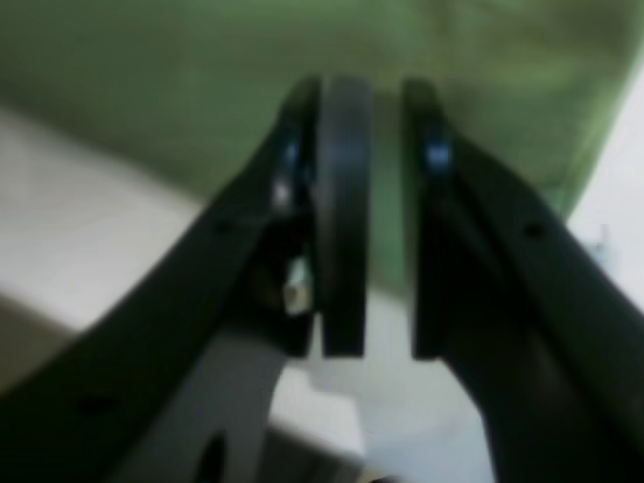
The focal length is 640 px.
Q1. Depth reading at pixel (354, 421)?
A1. 20 centimetres

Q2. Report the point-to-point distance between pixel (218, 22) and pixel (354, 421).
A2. 12 centimetres

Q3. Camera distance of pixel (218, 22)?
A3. 16 centimetres

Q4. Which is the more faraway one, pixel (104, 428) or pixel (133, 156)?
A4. Pixel (133, 156)

